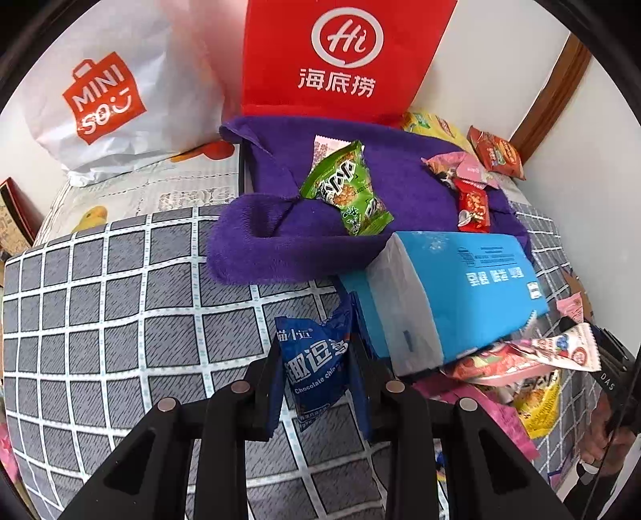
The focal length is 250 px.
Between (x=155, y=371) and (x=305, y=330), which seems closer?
(x=305, y=330)

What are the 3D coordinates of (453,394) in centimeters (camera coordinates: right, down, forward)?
(8.0, 6.8, 11.6)

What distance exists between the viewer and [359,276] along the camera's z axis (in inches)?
7.47

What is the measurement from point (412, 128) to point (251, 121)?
242 mm

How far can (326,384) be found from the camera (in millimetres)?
99

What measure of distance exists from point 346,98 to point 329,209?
0.560 feet

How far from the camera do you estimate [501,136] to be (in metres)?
0.438

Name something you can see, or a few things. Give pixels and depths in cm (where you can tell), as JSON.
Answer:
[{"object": "small red packet", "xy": [473, 208], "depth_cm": 23.9}, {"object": "grey checked cover", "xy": [120, 304], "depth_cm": 13.9}, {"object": "green snack bag", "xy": [346, 189], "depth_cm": 18.4}, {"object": "red paper bag", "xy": [340, 59]}, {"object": "purple towel", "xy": [272, 240], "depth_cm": 15.0}, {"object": "blue chocolate-chip packet", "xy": [315, 365], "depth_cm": 9.7}]

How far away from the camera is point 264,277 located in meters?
0.166

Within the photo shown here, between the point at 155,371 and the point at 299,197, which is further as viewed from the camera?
the point at 299,197

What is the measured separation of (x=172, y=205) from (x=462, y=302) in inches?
9.73

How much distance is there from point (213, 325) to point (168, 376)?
0.156 ft

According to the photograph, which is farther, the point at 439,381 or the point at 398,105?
the point at 398,105

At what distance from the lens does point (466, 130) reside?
423mm

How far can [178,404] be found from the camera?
0.205 ft

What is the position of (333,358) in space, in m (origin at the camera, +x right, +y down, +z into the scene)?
(0.007, 0.033, 0.098)

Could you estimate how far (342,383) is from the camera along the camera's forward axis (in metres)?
0.103

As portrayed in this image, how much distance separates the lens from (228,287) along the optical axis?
0.168 metres
